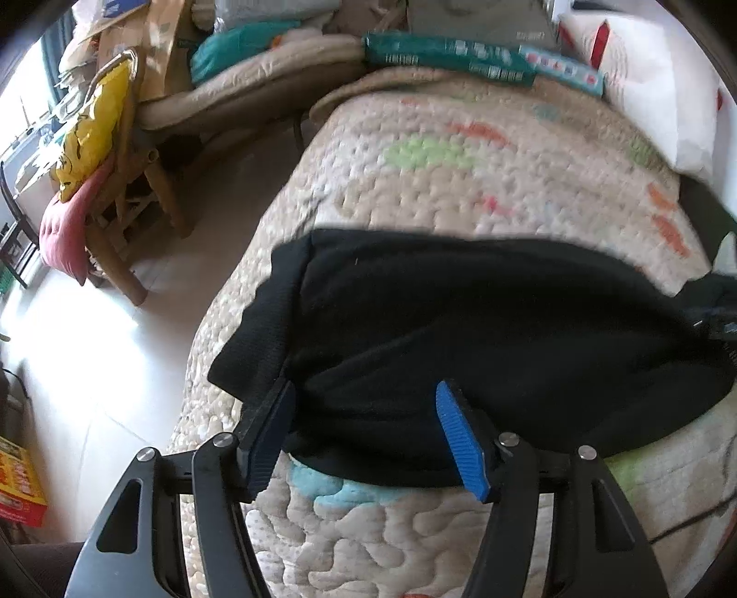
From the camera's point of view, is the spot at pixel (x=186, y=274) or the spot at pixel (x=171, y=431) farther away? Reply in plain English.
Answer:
The spot at pixel (x=186, y=274), it's more distant.
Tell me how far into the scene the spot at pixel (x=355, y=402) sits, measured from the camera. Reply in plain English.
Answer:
Approximately 12.1 cm.
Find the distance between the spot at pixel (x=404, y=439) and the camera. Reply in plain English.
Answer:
I'd say 11.1 cm.
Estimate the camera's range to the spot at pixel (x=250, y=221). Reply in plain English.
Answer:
The depth is 72.8 cm.
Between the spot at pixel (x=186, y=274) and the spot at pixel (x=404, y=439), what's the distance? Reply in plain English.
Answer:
Approximately 73.1 cm.
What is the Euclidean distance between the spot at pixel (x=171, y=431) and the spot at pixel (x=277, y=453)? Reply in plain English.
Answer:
52.7 cm
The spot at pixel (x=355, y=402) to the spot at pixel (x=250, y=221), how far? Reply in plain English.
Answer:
~74.5 cm
